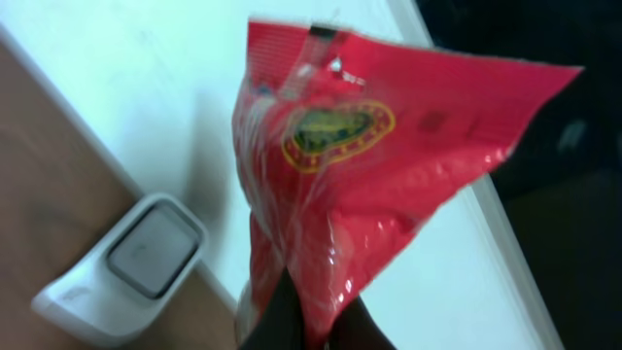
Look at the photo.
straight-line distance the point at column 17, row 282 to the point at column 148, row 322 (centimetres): 11.5
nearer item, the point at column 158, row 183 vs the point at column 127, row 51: point at column 127, row 51
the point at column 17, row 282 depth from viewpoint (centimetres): 27.5
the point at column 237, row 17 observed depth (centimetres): 27.8
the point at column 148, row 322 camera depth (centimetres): 29.7
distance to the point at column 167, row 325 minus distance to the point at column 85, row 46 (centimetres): 5.4
